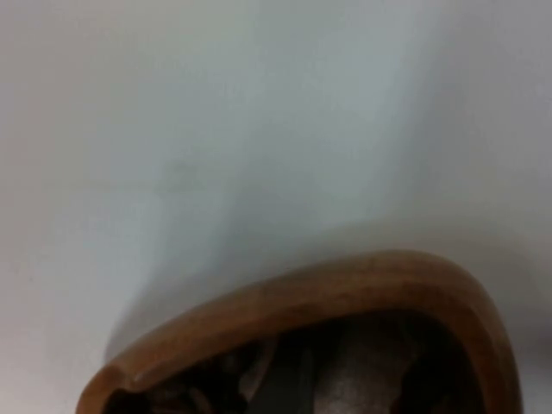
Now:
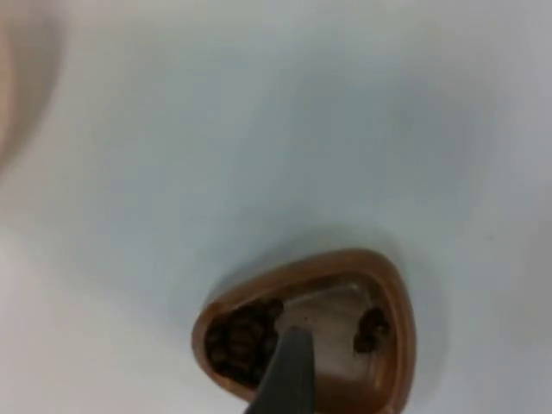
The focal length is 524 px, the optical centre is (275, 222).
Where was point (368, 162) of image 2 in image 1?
[411, 68]
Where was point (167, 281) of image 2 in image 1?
[35, 305]
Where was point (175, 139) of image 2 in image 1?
[23, 30]
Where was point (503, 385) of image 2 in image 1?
out of view
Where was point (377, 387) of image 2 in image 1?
out of view
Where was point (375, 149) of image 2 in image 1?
[425, 40]
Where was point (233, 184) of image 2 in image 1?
[144, 119]
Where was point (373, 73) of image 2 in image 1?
out of view
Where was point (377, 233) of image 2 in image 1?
[426, 209]
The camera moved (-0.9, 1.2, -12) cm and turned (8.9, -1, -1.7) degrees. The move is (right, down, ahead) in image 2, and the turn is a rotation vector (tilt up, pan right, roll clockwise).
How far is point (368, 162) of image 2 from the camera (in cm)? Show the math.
In image 1: (411, 68)
Lens distortion: small
Corrected for the turn = (411, 68) rotated by (-8.9, 1, 1.7) degrees = (420, 157)
Shift in x = 420 - 368 = 52 px
Pixels from centre = 420 - 275 = 145 px
Depth = (focal length * move right - pixels from centre * move ahead) / shift = (524 * (-0.9) - 145 * (-12)) / 52 = (-471.6 - (-1740)) / 52 = 1268.4 / 52 = 24.4 cm
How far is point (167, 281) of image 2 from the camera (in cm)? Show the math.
In image 1: (35, 305)
Lens distortion: small
Corrected for the turn = (35, 305) rotated by (-8.9, 1, 1.7) degrees = (34, 383)
Shift in x = 34 - 167 = -133 px
Pixels from centre = 34 - 275 = -241 px
Depth = (focal length * move right - pixels from centre * move ahead) / shift = (524 * (-0.9) - (-241) * (-12)) / (-133) = (-471.6 - 2892) / (-133) = -3363.6 / (-133) = 25.3 cm
